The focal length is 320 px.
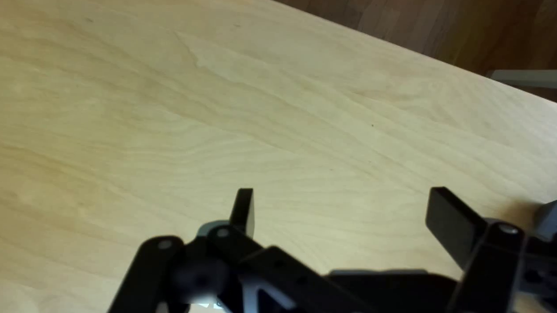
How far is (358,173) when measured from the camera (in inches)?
14.85

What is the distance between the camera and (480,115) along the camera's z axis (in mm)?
351

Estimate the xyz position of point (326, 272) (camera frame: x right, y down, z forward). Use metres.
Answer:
(0.063, 0.149, 0.418)

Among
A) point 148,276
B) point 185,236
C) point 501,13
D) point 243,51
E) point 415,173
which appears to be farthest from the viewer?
point 501,13

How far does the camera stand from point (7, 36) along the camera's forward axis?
35.7 cm

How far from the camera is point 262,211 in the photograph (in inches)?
15.69

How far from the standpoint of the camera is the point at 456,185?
37.3 cm

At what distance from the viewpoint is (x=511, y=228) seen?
0.114 metres

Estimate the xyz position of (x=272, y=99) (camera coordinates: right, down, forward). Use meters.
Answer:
(-0.006, -0.063, 0.360)

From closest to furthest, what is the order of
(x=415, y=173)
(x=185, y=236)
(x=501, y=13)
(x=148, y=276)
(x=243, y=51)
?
(x=148, y=276), (x=243, y=51), (x=415, y=173), (x=185, y=236), (x=501, y=13)

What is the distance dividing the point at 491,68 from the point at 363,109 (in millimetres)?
934

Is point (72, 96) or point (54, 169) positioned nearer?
point (72, 96)

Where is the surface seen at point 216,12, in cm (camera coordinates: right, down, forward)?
(-6.4, -15.0, 34.0)

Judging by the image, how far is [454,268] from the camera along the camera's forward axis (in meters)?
0.403

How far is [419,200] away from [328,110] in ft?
0.503

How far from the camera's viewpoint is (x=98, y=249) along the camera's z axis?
16.53 inches

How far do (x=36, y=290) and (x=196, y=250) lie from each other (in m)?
0.465

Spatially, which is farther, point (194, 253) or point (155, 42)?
point (155, 42)

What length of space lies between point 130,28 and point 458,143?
378 mm

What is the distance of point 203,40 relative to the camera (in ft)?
1.142

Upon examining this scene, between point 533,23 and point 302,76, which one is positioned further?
point 533,23

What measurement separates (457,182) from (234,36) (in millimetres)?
298

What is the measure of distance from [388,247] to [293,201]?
13.3 centimetres
